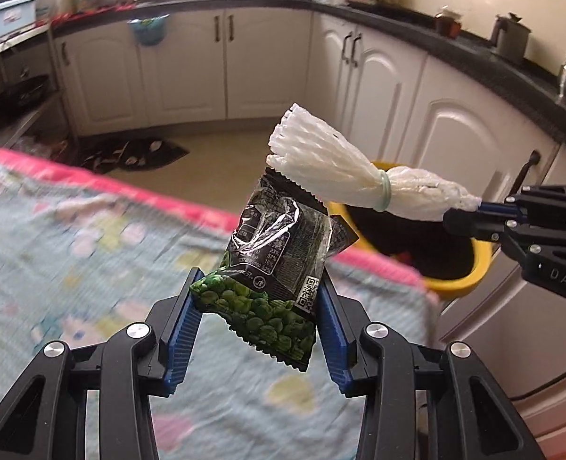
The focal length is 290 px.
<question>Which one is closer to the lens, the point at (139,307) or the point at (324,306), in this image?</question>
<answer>point at (324,306)</answer>
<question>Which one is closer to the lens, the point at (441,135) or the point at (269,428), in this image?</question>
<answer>point at (269,428)</answer>
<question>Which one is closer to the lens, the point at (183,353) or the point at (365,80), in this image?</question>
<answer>point at (183,353)</answer>
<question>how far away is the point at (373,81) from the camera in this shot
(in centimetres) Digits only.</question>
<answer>78.9</answer>
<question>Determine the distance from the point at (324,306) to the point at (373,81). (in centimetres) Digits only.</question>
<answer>88.7</answer>
